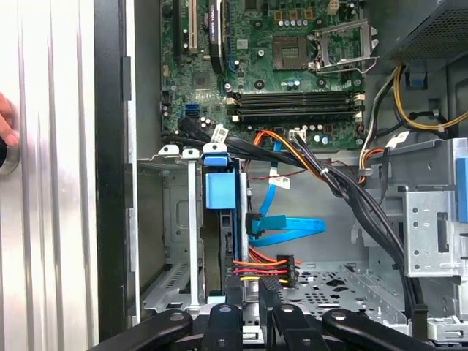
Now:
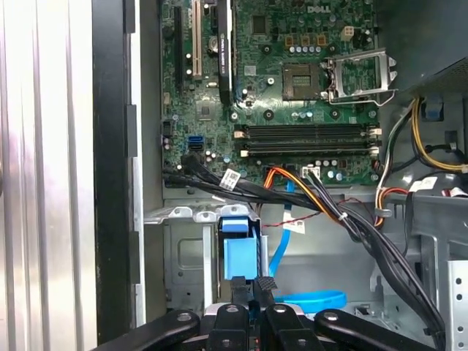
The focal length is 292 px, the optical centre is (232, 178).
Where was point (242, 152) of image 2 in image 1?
[233, 117]
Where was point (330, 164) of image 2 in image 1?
[316, 129]
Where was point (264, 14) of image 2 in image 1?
out of view
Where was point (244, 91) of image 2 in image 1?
[236, 62]
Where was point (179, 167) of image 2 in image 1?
[176, 132]
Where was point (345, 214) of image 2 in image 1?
[326, 169]
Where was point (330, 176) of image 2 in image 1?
[317, 140]
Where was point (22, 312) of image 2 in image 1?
[37, 267]
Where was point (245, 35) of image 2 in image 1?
[237, 12]
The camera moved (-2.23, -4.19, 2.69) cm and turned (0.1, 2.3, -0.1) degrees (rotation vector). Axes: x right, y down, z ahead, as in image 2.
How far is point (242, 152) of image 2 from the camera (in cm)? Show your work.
In image 1: (233, 117)
Lens distortion: small
Corrected for the turn = (233, 117) rotated by (-0.1, -2.3, 0.1) degrees = (221, 117)
Disparity in y = 117 − 152 = -35 px
Pixels from centre = 117 − 178 = -61 px
Depth = (focal length × move down − pixels from centre × move ahead) / disparity = (292 × (-4.19) − (-61) × 2.69) / (-35) = (-1223.48 − (-164.09)) / (-35) = -1059.39 / (-35) = 30.3 cm
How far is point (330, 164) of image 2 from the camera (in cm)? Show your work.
In image 1: (316, 129)
Lens distortion: small
Corrected for the turn = (316, 129) rotated by (-0.1, -2.3, 0.1) degrees = (304, 130)
Disparity in y = 130 − 164 = -34 px
Pixels from centre = 130 − 178 = -48 px
Depth = (focal length × move down − pixels from centre × move ahead) / disparity = (292 × (-4.19) − (-48) × 2.69) / (-34) = (-1223.48 − (-129.12)) / (-34) = -1094.36 / (-34) = 32.2 cm
